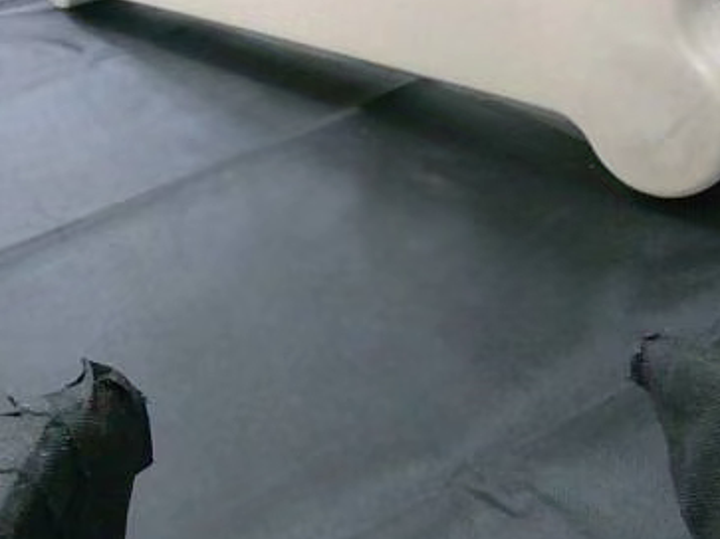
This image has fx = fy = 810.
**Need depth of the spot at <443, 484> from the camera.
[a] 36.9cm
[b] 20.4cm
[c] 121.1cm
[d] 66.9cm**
b

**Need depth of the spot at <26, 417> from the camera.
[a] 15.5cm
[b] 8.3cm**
b

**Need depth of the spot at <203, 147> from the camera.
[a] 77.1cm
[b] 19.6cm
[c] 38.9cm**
c

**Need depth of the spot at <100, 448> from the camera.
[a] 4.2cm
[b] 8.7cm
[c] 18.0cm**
b

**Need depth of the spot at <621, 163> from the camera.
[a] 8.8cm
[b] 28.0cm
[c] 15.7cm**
b

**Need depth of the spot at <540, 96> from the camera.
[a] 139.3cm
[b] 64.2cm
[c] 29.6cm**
c

